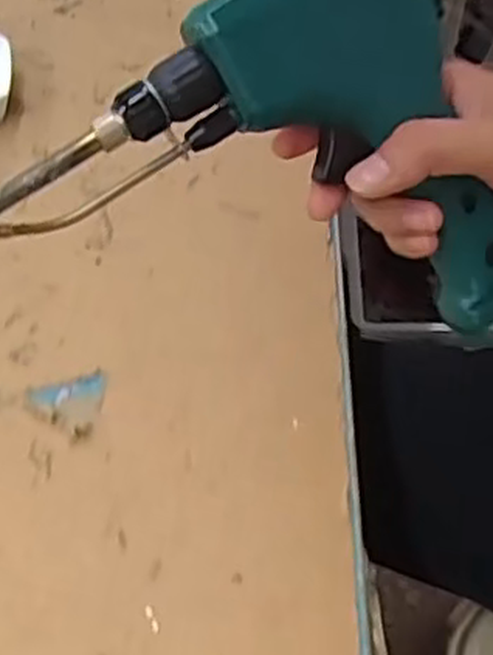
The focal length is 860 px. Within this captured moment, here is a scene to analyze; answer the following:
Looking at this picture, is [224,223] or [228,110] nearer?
[228,110]

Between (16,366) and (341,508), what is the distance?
0.18 m

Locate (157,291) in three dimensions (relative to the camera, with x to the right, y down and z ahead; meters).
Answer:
(-0.047, -0.020, 0.453)

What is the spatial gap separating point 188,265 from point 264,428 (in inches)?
3.95

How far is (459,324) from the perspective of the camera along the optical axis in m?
0.37

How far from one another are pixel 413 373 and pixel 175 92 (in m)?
0.38

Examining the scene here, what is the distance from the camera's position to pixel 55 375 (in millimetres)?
434

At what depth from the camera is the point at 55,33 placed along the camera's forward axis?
541 millimetres

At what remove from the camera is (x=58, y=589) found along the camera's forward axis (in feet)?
1.27

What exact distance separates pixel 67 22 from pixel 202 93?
0.29 metres

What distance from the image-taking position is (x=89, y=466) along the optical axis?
0.41 m

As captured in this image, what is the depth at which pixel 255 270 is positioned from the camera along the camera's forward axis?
1.494ft

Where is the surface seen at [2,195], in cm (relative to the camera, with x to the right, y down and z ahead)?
(-8.1, -4.4, 28.1)

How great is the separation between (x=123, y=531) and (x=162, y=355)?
0.09 m

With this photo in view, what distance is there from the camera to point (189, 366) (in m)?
0.44

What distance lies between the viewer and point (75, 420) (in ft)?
1.38

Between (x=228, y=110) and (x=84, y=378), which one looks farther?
(x=84, y=378)

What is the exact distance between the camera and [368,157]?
0.32 m

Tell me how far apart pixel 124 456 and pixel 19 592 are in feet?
0.24

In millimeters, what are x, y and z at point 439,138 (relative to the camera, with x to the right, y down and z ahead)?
(71, -70, 312)
